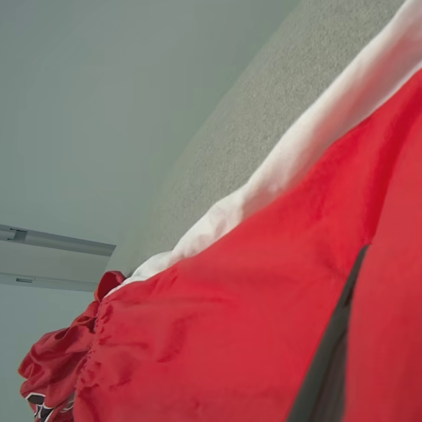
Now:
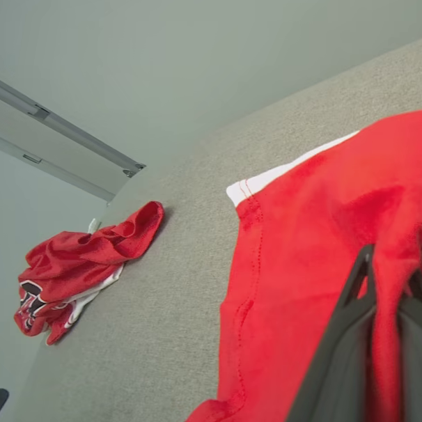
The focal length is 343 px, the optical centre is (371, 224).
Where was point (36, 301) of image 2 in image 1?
[43, 409]
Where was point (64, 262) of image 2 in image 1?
[52, 363]
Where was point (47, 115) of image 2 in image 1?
[26, 235]
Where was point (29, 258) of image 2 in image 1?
[22, 371]
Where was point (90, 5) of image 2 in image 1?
[7, 114]
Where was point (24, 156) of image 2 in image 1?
[16, 280]
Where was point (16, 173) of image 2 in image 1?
[15, 298]
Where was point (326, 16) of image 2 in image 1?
[224, 28]
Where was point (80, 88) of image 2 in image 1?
[39, 196]
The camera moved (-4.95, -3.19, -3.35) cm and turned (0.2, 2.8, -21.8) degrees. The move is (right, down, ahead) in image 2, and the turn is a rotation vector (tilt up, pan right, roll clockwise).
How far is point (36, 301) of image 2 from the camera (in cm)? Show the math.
In image 1: (43, 409)
Lens distortion: too large to triangulate
Depth: about 35.9 cm
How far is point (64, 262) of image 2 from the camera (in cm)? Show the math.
In image 1: (52, 363)
Lens distortion: too large to triangulate
Depth: about 35.5 cm
